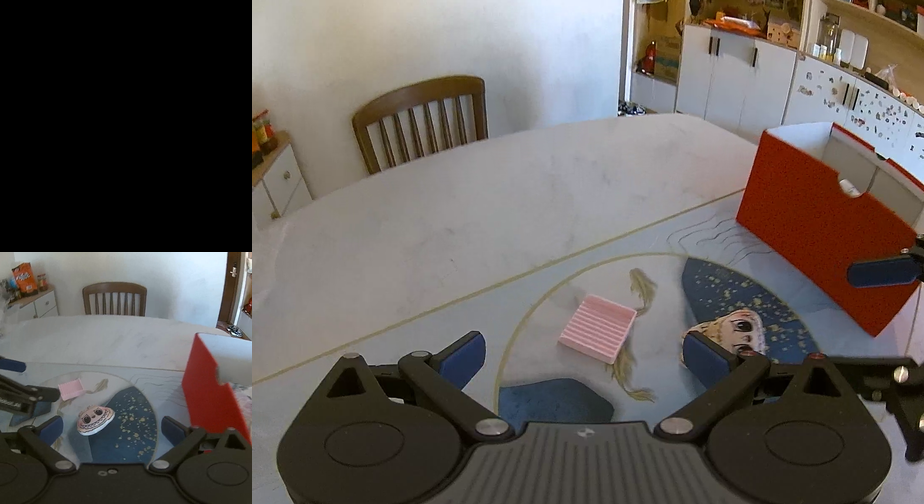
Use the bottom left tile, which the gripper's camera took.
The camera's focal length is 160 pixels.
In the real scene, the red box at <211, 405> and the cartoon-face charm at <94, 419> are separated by 15.1 centimeters, point to point.
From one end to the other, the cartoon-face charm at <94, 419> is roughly 5.5 centimeters.
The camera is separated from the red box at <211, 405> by 17.2 centimeters.
